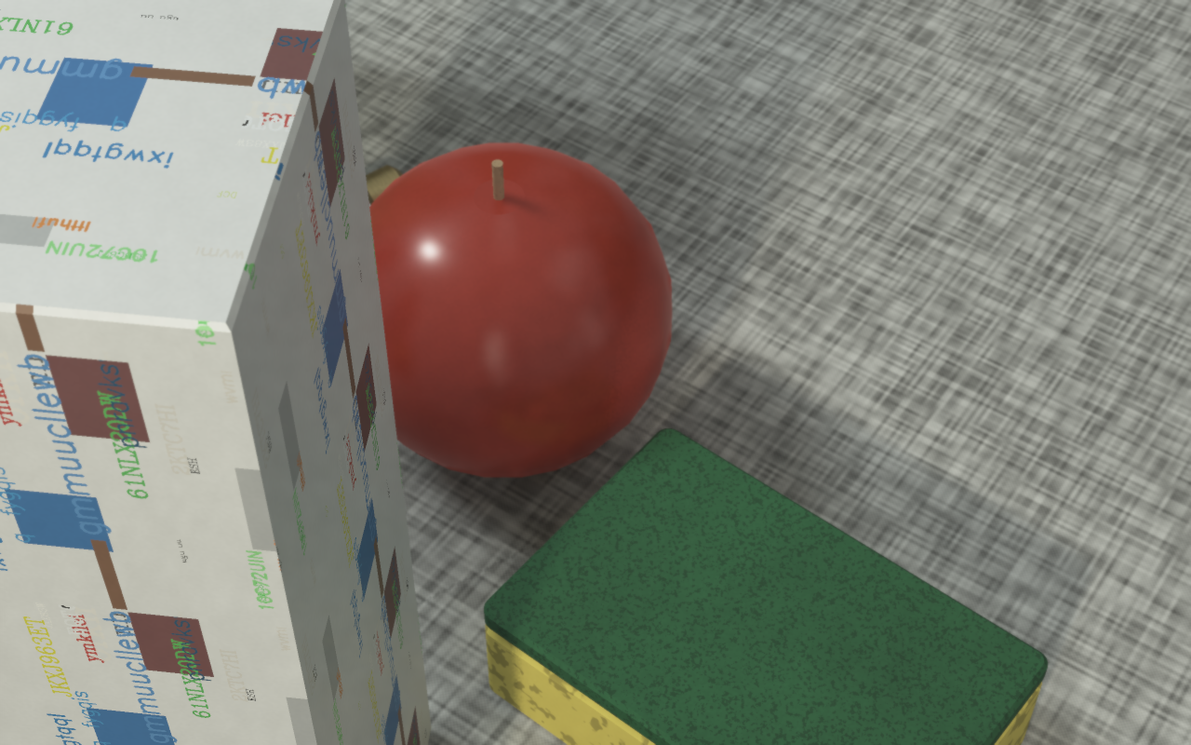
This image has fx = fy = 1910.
Guess how far the sponge @ <742, 626> is from the lens. I need it in m. Round it.
0.41 meters
need distance the surface at <445, 383> to the sponge @ <742, 626>
I need it in m. Round it.
0.09 meters
farther from camera: the surface at <913, 733> or the surface at <1106, 484>?
the surface at <1106, 484>
I want to know how far the surface at <769, 79> is from the surface at <828, 539>. I need it in m. Round it.
0.20 meters
How far is the surface at <584, 483> from where the picture was taken, in m? Round it.
0.48 meters
